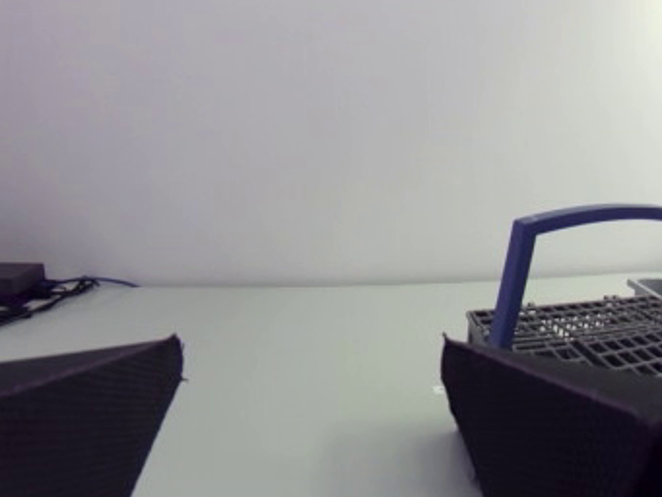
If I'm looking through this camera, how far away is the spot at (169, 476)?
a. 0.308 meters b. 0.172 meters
a
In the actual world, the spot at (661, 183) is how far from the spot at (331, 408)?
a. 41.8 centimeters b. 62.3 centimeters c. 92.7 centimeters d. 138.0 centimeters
c
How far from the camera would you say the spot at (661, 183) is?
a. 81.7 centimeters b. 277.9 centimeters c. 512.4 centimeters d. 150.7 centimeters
a
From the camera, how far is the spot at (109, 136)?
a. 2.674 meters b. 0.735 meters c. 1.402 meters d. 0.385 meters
b
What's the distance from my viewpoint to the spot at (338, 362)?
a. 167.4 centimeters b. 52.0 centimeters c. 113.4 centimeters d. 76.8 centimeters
b
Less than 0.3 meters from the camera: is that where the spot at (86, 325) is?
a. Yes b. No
b
